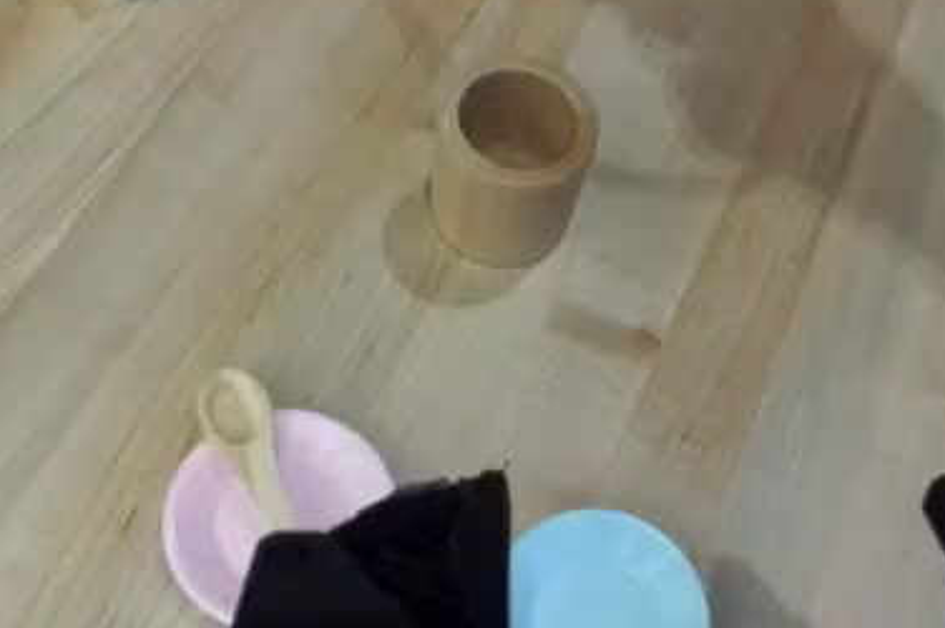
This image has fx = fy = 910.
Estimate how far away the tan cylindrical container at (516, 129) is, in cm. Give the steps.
Physical size ≈ 7.7 cm
Edges: (473, 260), (541, 66)
Apparent size = √((541 - 473)² + (260 - 66)²) = 206 px
Distance from the camera = focal length · physical size / apparent size = 910 · 7.7 / 206 = 34.0 cm
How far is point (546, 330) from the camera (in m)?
0.368
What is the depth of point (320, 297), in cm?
36.0
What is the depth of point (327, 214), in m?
0.373
